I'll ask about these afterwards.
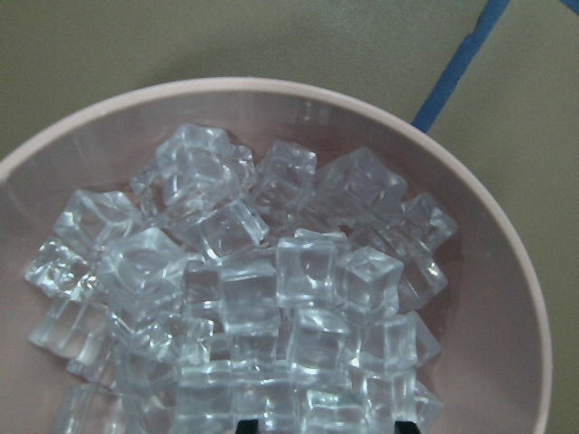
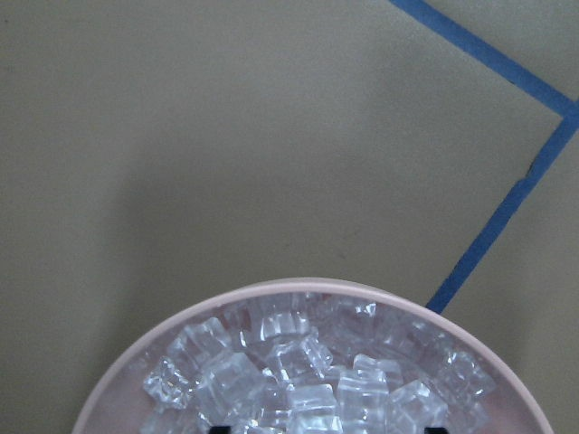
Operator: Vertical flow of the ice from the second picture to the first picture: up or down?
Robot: up
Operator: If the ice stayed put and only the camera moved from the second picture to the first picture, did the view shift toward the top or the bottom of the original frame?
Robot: the bottom
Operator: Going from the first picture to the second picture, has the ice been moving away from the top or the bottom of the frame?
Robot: the top
